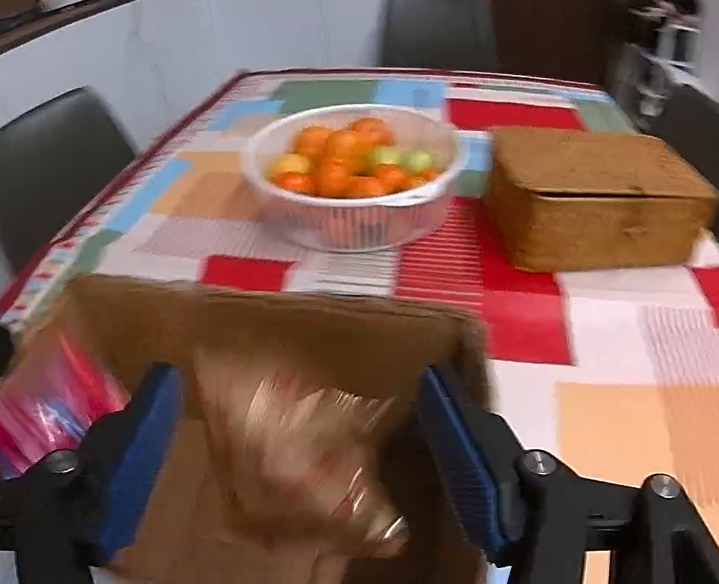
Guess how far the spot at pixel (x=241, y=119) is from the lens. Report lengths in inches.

It's 31.3 inches away.

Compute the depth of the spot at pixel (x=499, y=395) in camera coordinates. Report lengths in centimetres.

Roughly 35.7 centimetres.

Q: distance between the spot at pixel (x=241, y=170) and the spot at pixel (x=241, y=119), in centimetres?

The distance is about 21.0 centimetres.

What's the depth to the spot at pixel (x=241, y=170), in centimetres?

The camera is 64.5 centimetres from the spot at pixel (x=241, y=170).

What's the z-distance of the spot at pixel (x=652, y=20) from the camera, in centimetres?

142.1 centimetres.

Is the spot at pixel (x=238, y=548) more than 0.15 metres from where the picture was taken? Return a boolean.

True

